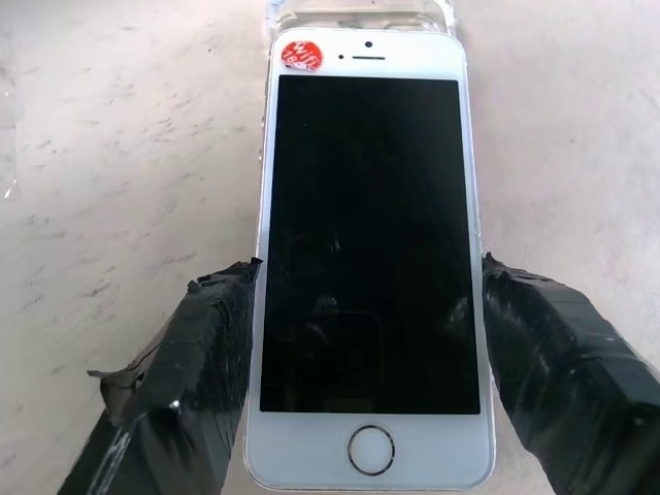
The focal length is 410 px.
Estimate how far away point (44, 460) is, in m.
0.10
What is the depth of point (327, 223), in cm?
10.1
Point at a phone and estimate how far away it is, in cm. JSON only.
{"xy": [369, 397], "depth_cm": 9.0}
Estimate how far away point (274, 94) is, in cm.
10.8
